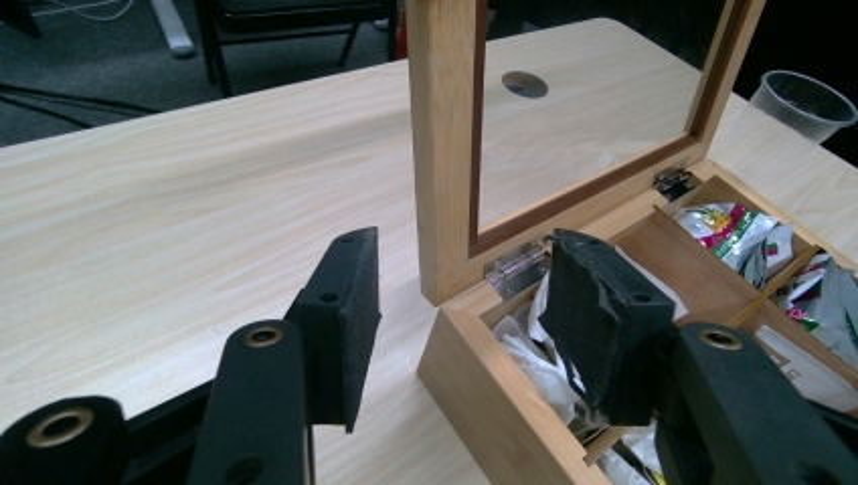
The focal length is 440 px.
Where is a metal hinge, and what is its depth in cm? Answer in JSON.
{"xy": [517, 269], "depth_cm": 20.8}
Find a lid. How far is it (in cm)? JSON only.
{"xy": [573, 106], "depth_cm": 20.1}
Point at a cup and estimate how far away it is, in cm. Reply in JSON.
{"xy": [778, 95], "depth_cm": 35.2}
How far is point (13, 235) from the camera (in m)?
0.260
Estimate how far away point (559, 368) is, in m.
0.179
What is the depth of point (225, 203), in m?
0.299
